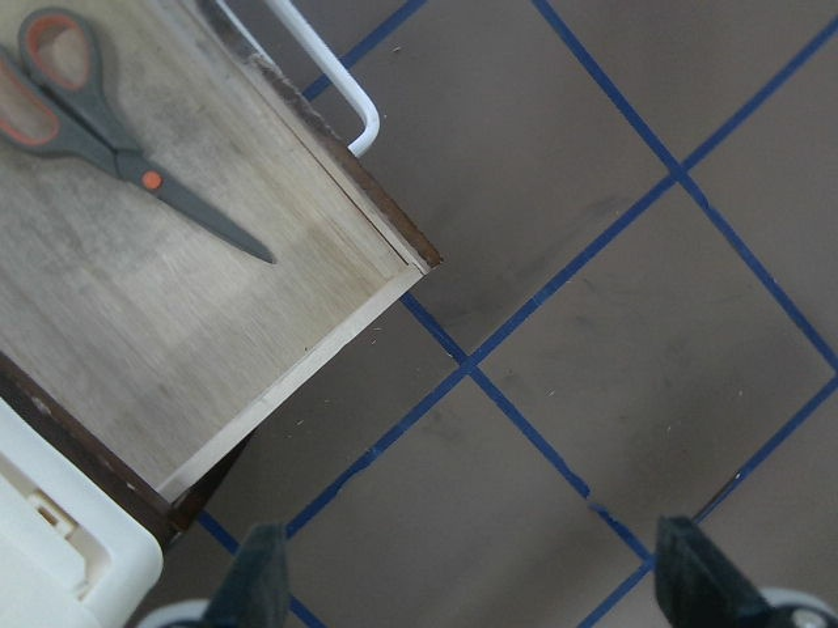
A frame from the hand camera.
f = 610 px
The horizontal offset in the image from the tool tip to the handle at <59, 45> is 22.0 cm left.
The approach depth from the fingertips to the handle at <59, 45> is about 20.3 cm.
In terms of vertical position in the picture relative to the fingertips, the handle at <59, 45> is further up.
